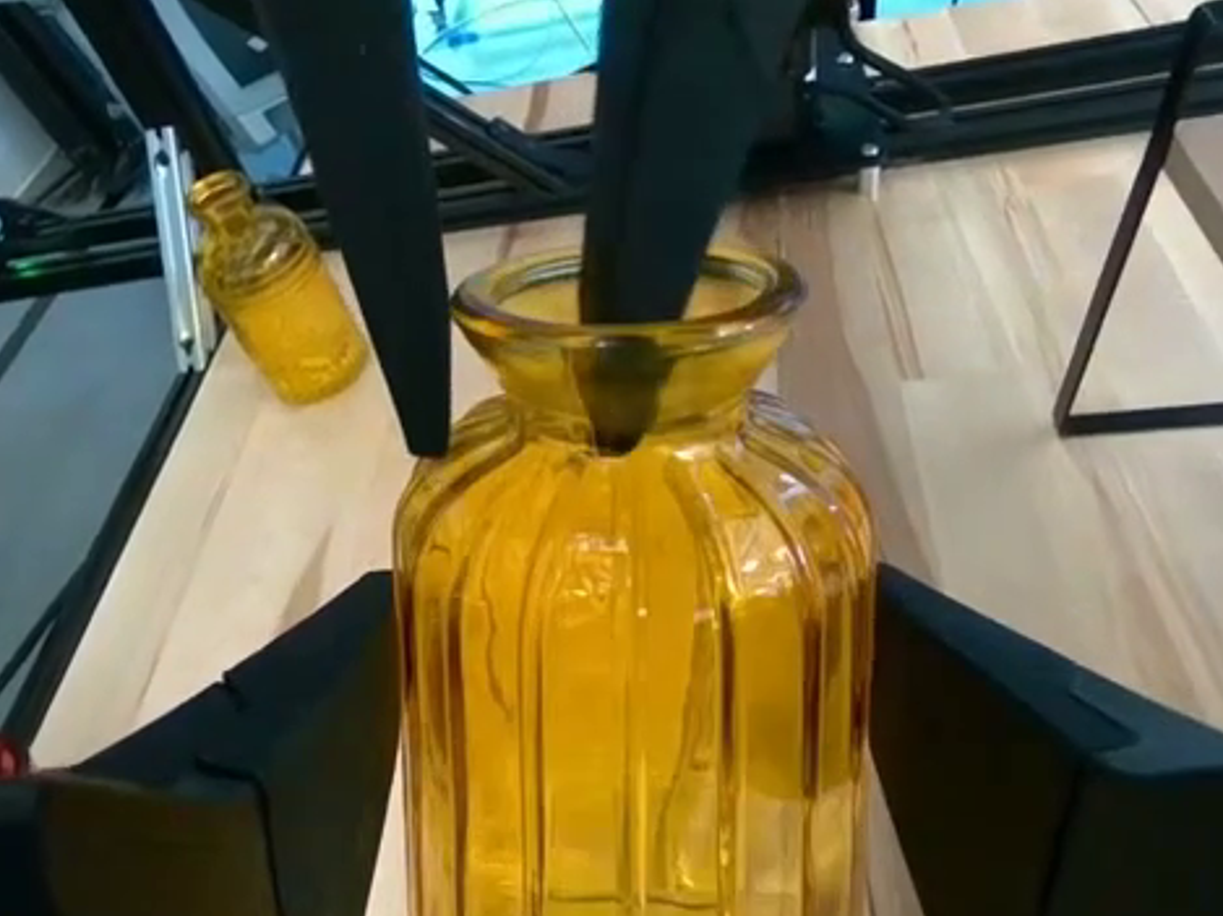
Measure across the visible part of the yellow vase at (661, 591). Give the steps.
Actual size ≈ 5.0 cm
Edge pixels: (397, 591), (869, 591)
Apparent size = 869 − 397 = 472 px
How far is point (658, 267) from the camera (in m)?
0.077
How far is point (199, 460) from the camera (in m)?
0.485
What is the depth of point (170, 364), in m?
0.571
